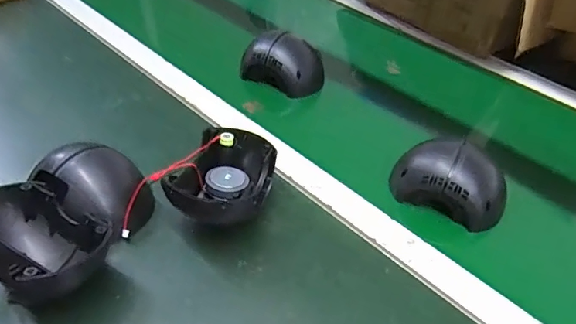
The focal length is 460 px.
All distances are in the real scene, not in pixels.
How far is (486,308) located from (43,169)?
0.448 meters

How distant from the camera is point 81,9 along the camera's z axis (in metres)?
0.905

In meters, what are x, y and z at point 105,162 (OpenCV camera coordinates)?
(-0.191, 0.002, 0.488)

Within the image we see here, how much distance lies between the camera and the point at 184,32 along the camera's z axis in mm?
1672

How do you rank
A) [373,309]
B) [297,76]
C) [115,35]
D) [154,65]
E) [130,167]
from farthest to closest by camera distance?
1. [115,35]
2. [154,65]
3. [297,76]
4. [130,167]
5. [373,309]

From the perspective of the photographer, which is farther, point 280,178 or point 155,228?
point 280,178

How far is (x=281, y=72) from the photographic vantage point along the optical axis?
0.670 metres

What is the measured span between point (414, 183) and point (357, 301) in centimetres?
16.0

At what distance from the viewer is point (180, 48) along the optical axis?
5.465 ft

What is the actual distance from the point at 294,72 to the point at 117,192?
30.9cm

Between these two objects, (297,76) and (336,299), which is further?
(297,76)

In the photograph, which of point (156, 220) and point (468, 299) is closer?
point (468, 299)

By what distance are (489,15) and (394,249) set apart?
1.648 ft

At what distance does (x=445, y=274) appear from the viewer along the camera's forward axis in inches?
17.27

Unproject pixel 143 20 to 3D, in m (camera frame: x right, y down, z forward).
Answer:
(-0.490, -0.476, 1.627)

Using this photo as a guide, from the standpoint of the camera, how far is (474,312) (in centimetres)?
40.7

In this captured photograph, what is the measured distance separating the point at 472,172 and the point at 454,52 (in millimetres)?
413

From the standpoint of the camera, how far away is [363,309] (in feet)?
1.325

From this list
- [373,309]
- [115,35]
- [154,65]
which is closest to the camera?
[373,309]

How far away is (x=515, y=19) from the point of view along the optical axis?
0.735 metres

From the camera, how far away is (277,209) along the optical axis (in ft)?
1.647

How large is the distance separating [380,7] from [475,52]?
0.231 meters

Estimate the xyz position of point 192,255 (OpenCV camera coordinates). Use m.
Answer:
(-0.095, 0.094, 0.452)
